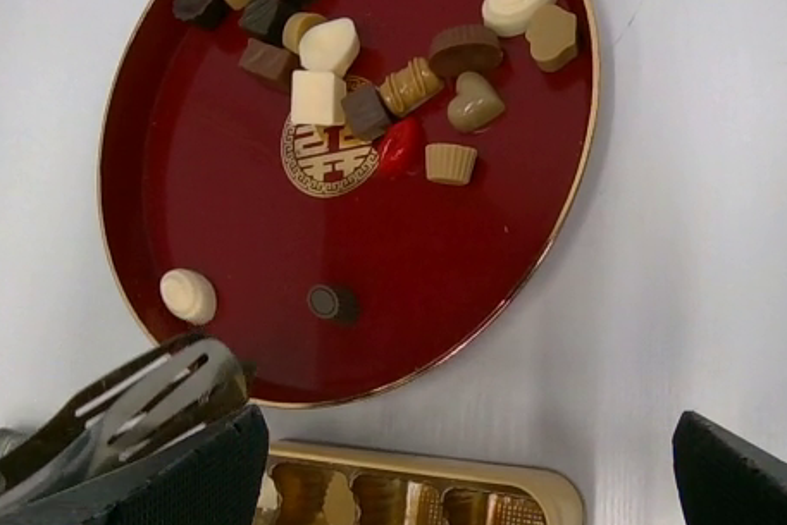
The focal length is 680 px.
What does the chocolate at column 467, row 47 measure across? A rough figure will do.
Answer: 2 cm or so.
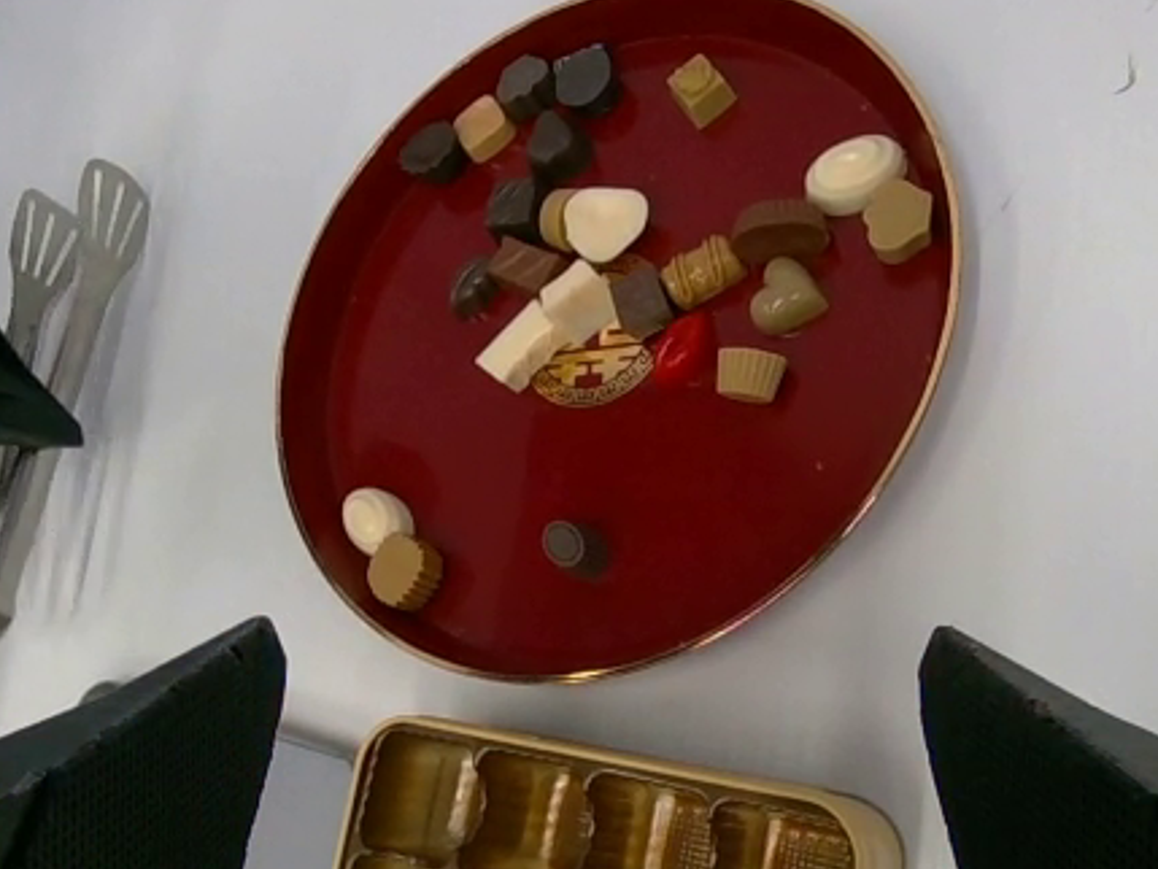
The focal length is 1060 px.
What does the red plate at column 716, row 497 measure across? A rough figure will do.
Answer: 30 cm or so.
